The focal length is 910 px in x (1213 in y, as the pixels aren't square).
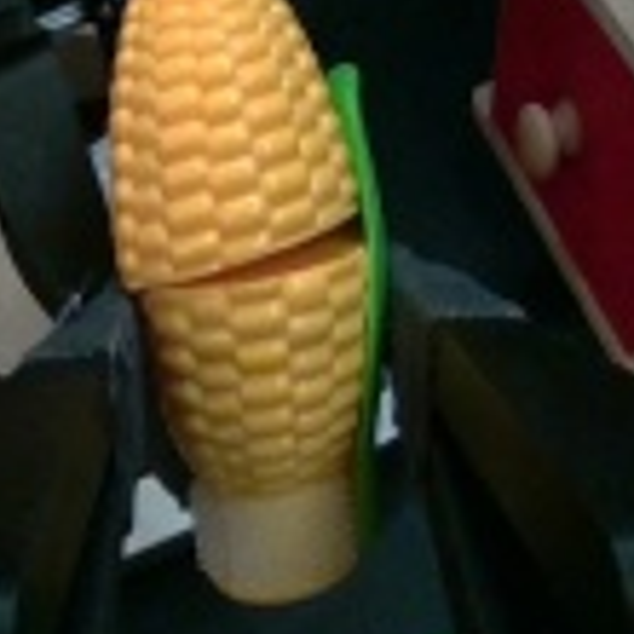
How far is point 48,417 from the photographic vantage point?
96 mm

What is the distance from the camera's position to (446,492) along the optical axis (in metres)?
0.124

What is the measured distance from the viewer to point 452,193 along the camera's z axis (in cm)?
38.4

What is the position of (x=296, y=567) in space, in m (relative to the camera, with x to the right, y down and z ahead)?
(-0.003, 0.026, 0.132)

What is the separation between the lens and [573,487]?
0.085 meters

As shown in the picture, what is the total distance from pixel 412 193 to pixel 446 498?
0.881ft

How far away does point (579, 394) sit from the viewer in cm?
9.9

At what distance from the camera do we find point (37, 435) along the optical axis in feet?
0.307

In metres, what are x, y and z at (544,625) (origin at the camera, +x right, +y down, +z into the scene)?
(0.027, 0.028, 0.115)

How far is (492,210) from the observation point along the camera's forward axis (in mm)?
378

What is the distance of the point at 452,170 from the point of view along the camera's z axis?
1.279 feet

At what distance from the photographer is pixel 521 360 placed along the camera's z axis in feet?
0.348

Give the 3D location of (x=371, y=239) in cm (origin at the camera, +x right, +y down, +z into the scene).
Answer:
(0.8, -0.8, 13.0)

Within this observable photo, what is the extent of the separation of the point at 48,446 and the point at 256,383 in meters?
0.039
